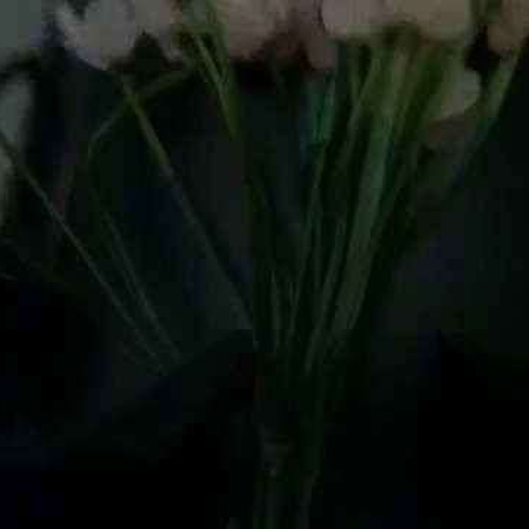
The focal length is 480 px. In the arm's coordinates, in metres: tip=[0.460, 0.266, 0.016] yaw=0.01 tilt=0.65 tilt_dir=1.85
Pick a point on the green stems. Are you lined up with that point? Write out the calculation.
Green stems: at (288, 426)
Going straight down, the gripper lands at: (354, 351)
Offset right in the image ≈ -0.016 m
Offset up in the image ≈ -0.018 m
Image right, in the arm's axes = (cos(yaw), sin(yaw)) = (cos(0.01), sin(0.01)) = (1.000, 0.010)
Image up, in the arm's axes = (-sin(yaw), cos(yaw)) = (-0.010, 1.000)
Move = offset right · image right + offset up · image up = -0.016 · (1.000, 0.010) + (-0.018) · (-0.010, 1.000) = (-0.016, -0.018) m
Target = tip + move = (0.460, 0.266) + (-0.016, -0.018) = (0.444, 0.248) m
Distance to move = √((-0.016)² + (-0.018)²) = 0.024 m
Lined up (within 0.02 m)? 0.024 ≥ 0.02, so no
